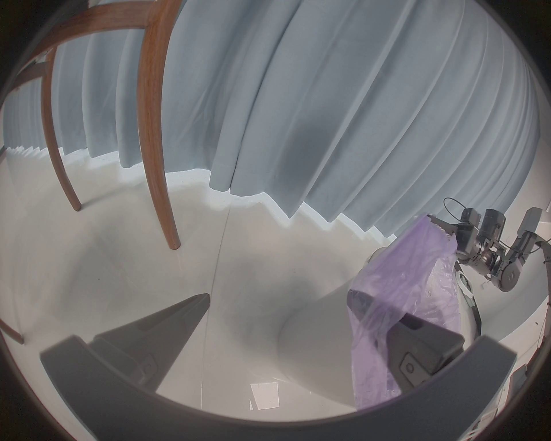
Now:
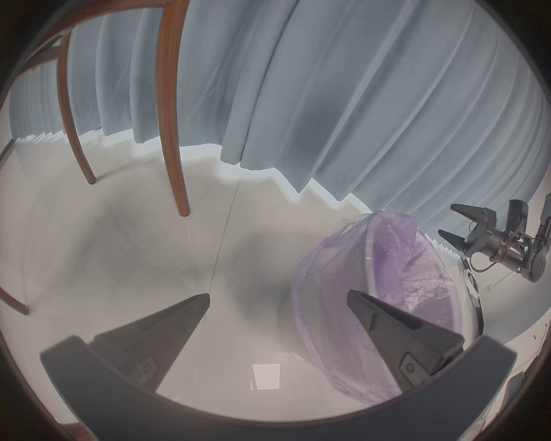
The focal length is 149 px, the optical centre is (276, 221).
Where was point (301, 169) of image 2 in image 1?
[291, 194]
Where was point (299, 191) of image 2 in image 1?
[290, 216]
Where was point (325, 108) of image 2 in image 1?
[315, 134]
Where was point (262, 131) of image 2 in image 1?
[252, 158]
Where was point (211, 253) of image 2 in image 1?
[205, 288]
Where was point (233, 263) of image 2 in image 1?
[228, 297]
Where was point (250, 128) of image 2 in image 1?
[240, 155]
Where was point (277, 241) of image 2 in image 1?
[271, 271]
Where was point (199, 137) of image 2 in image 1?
[188, 162]
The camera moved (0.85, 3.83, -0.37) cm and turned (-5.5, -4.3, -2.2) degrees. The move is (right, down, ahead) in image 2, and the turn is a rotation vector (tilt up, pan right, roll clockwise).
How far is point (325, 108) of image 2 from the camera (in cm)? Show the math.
Match in image 1: (315, 134)
Lens distortion: too large to triangulate
Depth by eye: about 31.1 cm
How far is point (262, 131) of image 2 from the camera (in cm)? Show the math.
Match in image 1: (252, 158)
Lens distortion: too large to triangulate
Depth by eye: about 36.5 cm
